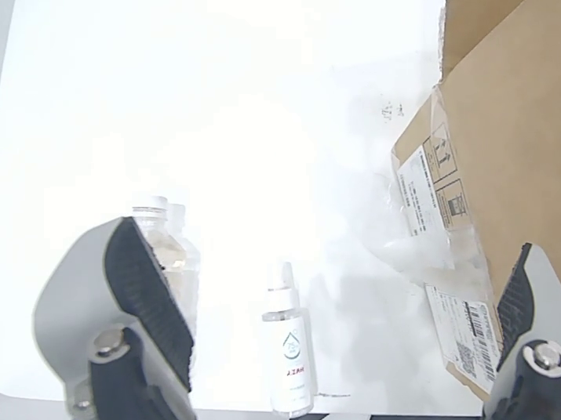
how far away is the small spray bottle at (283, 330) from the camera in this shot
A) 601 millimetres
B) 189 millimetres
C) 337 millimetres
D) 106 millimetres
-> C
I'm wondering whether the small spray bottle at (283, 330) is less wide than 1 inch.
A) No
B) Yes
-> A
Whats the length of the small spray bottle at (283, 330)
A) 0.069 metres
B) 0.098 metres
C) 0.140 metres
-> C
